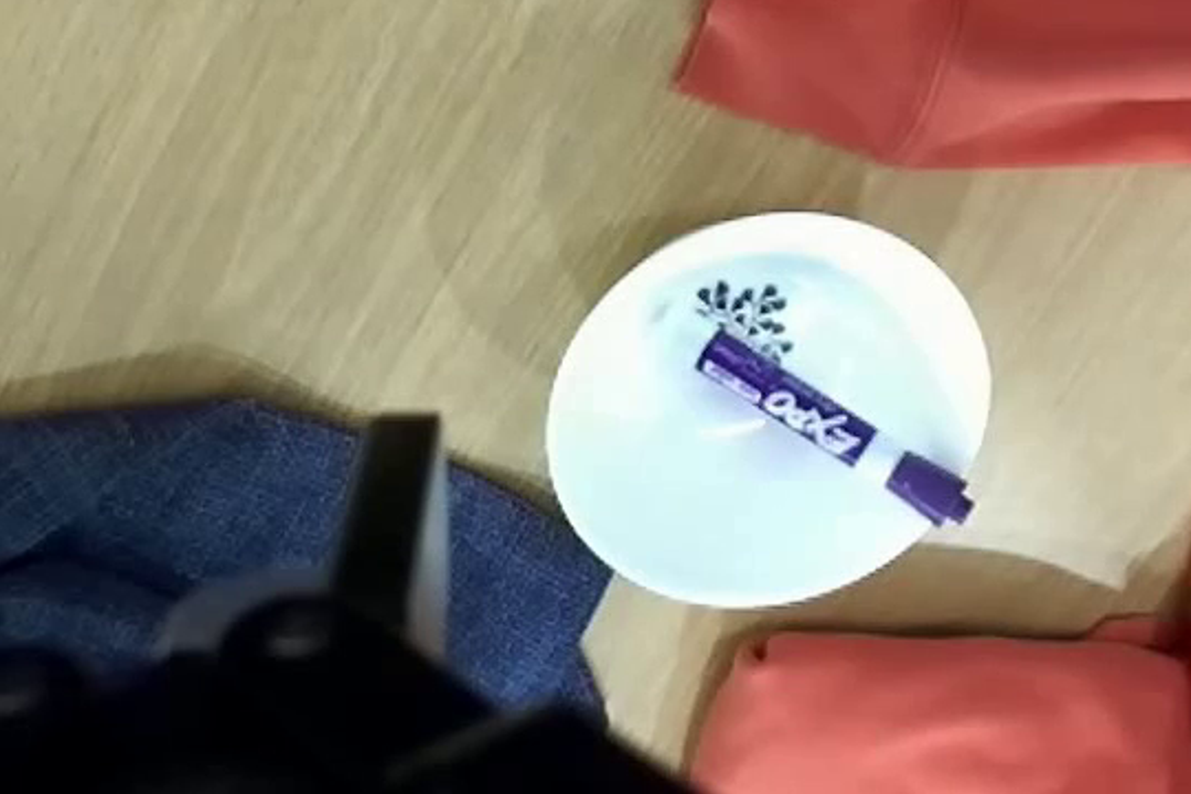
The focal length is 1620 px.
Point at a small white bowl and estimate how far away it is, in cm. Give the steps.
Location: (720, 510)
Edge pixels: (551, 482), (982, 338)
Span in pixels = √((982 - 551)² + (482 - 338)²) = 454 px
Real span ≈ 15.2 cm
Distance from the camera = focal length · real span / span in pixels = 1620 · 15.2 / 454 = 54.2 cm
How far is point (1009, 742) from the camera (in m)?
0.649
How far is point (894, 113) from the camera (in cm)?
52.8
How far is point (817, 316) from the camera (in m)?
0.578
